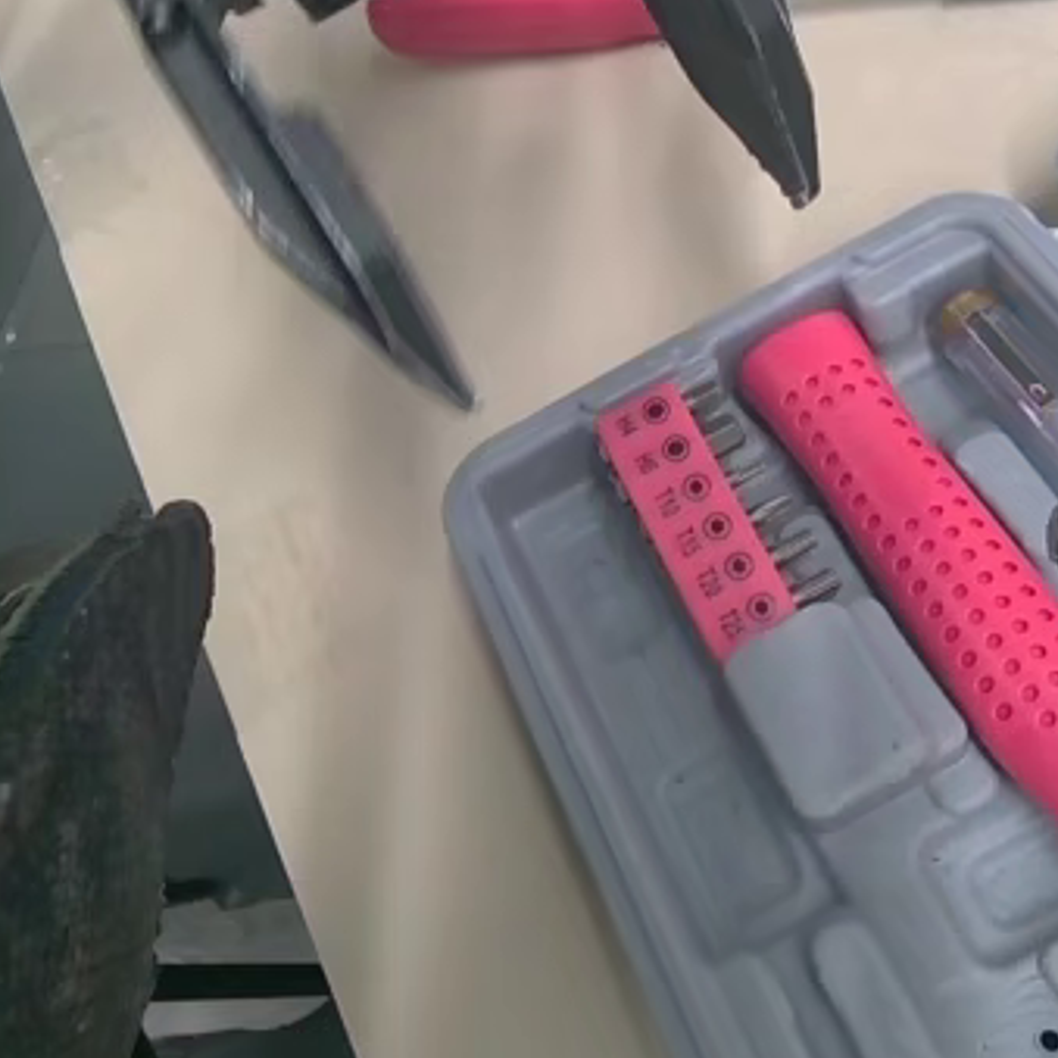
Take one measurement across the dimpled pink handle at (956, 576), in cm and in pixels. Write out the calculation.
Physical size ~ 2.2 cm
Edges: (900, 616), (1013, 537)
Size in the image = sqrt((1013 - 900)**2 + (616 - 537)**2) = 138 px
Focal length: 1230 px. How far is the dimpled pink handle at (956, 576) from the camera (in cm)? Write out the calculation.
Distance from the camera = focal length * physical size / size in the image = 1230 * 2.2 / 138 = 19.6 cm
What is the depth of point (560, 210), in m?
0.278
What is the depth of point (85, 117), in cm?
35.6
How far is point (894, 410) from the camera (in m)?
0.209
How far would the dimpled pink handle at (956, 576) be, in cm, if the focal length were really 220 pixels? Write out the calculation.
Distance from the camera = focal length * physical size / size in the image = 220 * 2.2 / 138 = 3.5 cm
